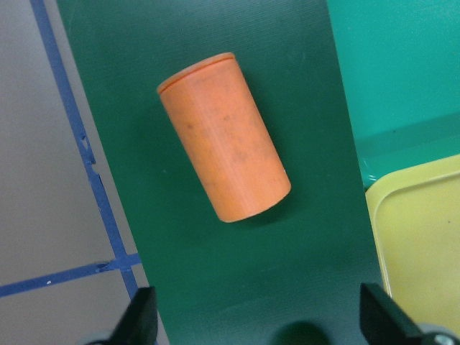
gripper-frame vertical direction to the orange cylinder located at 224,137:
up
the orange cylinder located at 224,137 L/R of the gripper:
left
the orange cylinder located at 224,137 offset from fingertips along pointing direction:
16 millimetres
